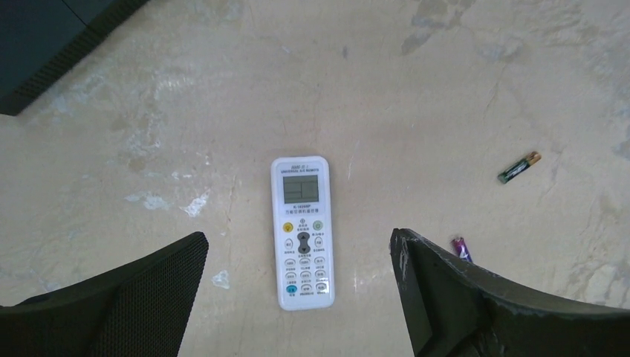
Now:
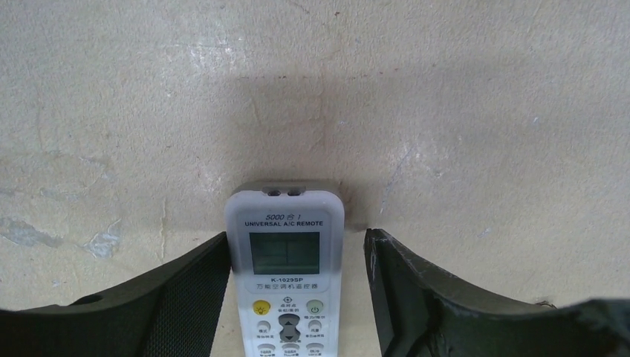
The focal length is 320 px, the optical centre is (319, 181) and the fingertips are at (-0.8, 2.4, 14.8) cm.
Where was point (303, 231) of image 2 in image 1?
[309, 174]
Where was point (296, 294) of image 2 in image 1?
[307, 216]
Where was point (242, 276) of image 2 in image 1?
[278, 205]
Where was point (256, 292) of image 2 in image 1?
[285, 216]
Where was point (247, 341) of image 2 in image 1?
[278, 256]
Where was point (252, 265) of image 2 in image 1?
[284, 198]
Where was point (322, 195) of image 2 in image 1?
[317, 156]
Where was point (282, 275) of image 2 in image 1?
[299, 203]
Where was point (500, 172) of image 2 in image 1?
[404, 152]
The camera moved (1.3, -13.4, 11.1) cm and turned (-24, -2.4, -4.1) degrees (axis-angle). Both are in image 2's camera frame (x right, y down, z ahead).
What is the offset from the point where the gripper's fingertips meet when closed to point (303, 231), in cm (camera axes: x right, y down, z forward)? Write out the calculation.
Match in image 1: (309, 174)
Lens distortion: small
Without the rotation = (309, 174) rotated by (24, 2.4, 4.1) degrees = (328, 30)
Parallax in y = 30 - 231 = -201 px
Pixels from centre = 30 - 181 = -151 px
Depth = (focal length × move down - pixels from centre × move ahead) / parallax = (320 × (-13.4) - (-151) × 11.1) / (-201) = (-4288 - (-1676.1)) / (-201) = -2611.9 / (-201) = 13.0 cm
Right of the camera = (x - centre x) × depth / focal length = (303 - 319) × 13.0 / 320 = -0.7 cm
Down from the camera = (y - centre y) × depth / focal length = (231 - 181) × 13.0 / 320 = 2.0 cm
From the fingertips = (right, down, depth) - fingertips = (-0.7, 2.0, 13.0) - (-0.8, 2.4, 14.8) = (0.1, -0.4, -1.8) cm
Is that point where the fingertips would close? maybe
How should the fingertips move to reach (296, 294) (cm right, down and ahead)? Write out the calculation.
Match in image 1: (307, 216)
Lens distortion: small
Without the rotation = (307, 216) rotated by (24, 2.4, 4.1) degrees = (323, 78)
Parallax in y = 78 - 294 = -216 px
Pixels from centre = 78 - 181 = -103 px
Depth = (focal length × move down - pixels from centre × move ahead) / parallax = (320 × (-13.4) - (-103) × 11.1) / (-216) = (-4288 - (-1143.3)) / (-216) = -3144.7 / (-216) = 14.6 cm
Right of the camera = (x - centre x) × depth / focal length = (296 - 319) × 14.6 / 320 = -1.0 cm
Down from the camera = (y - centre y) × depth / focal length = (294 - 181) × 14.6 / 320 = 5.2 cm
From the fingertips = (right, down, depth) - fingertips = (-1.0, 5.2, 14.6) - (-0.8, 2.4, 14.8) = (-0.2, 2.8, -0.2) cm
Is that point where the fingertips would close? maybe
